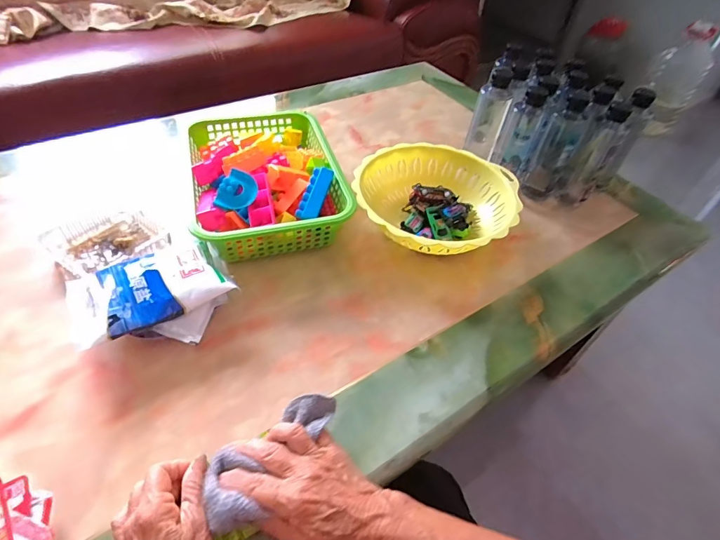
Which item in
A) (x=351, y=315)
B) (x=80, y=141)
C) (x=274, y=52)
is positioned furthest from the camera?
(x=274, y=52)

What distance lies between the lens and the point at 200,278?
18.92 inches

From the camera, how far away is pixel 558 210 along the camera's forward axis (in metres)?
0.714

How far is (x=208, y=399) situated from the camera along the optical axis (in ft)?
1.489

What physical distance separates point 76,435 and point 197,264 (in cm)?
20.9

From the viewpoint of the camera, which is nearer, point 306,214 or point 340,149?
point 306,214

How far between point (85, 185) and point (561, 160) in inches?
31.16

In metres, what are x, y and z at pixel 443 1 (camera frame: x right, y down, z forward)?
(0.316, -1.023, 1.577)

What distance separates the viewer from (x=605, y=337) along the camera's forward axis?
97.3cm

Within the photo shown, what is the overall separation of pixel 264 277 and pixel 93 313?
19.7 centimetres

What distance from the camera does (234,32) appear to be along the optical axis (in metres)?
1.293

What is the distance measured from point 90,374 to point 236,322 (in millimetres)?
163

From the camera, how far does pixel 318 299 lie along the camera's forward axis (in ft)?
1.787

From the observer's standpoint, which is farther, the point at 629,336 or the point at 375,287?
the point at 629,336

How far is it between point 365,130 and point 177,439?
665mm

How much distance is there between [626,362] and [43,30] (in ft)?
6.017

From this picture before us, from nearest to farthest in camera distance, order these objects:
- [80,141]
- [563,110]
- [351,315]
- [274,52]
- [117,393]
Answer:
[117,393] → [351,315] → [563,110] → [80,141] → [274,52]

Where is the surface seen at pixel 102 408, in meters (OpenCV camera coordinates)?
(-0.271, 0.145, 0.435)

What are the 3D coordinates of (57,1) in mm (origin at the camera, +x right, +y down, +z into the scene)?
(-949, -841, 1300)

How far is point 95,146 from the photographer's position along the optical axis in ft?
2.529

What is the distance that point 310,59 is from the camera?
1.288 meters

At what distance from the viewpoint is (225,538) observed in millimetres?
357

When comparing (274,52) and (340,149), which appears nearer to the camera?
(340,149)
